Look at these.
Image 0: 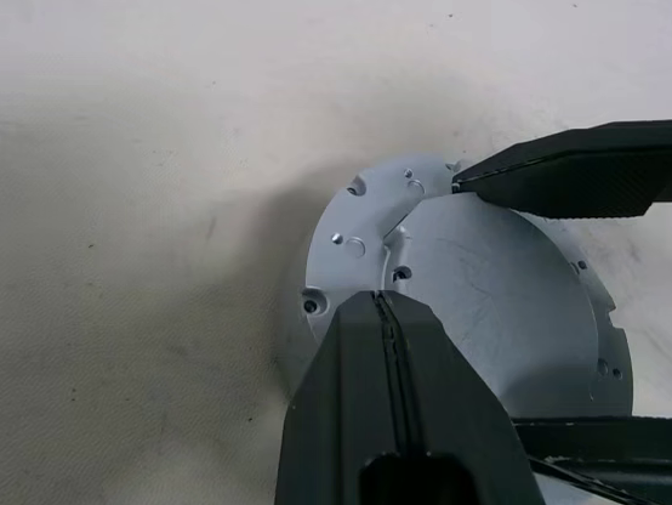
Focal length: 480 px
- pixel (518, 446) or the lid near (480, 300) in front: pixel (518, 446)
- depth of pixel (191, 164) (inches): 5.5
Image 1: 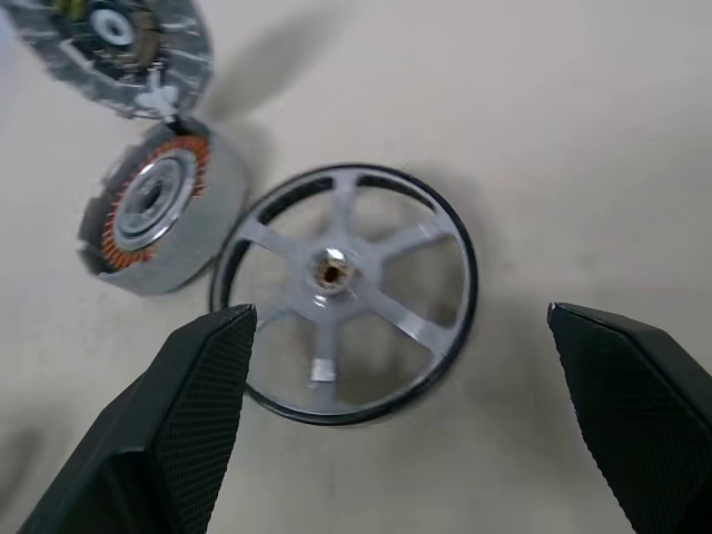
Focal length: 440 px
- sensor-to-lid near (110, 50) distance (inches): 8.3
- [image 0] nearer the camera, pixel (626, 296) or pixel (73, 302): pixel (73, 302)
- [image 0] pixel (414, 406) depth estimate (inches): 2.4
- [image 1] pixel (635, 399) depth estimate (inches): 2.8
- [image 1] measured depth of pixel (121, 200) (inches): 9.0
